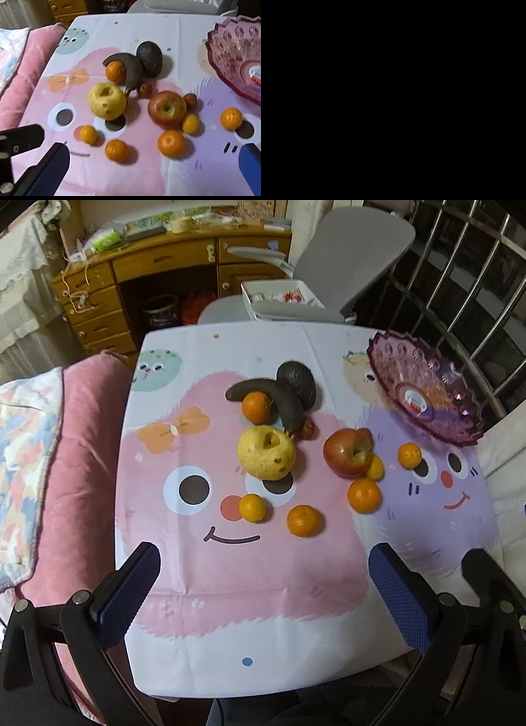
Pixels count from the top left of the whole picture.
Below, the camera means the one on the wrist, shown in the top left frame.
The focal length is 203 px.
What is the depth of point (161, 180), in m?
0.30
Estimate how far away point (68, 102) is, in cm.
41.1
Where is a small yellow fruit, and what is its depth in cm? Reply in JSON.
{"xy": [190, 124], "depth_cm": 33.6}
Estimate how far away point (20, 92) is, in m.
0.62
